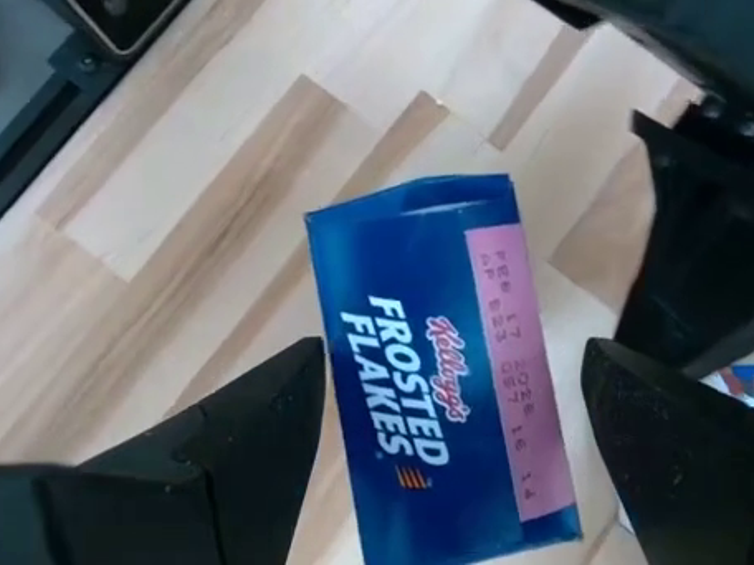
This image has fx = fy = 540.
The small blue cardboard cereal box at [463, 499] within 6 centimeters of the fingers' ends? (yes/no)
yes
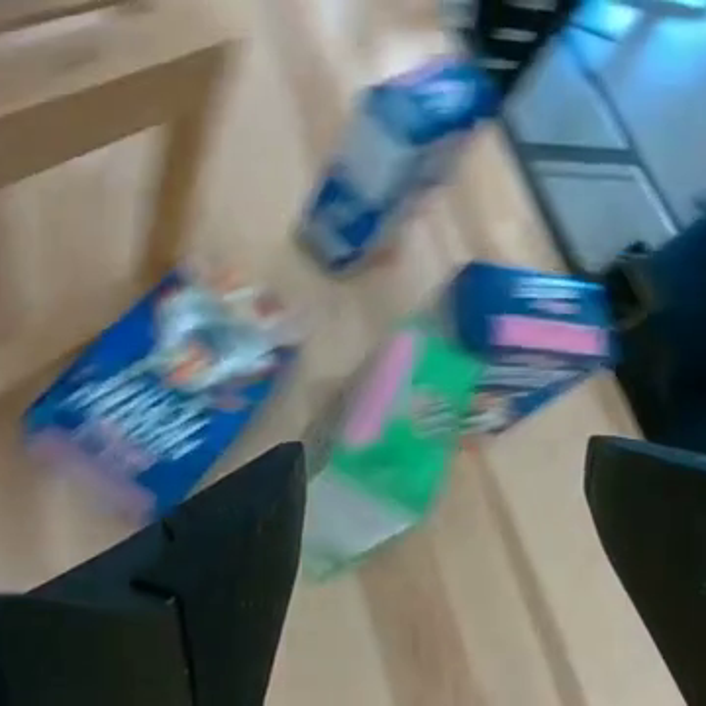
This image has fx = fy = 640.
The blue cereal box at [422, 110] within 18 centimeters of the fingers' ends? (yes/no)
no
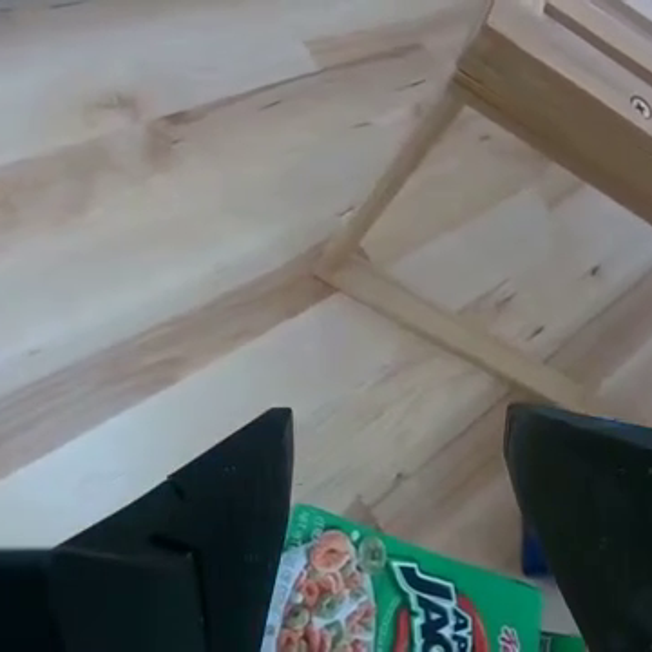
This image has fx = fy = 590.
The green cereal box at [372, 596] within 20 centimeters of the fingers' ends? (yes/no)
yes
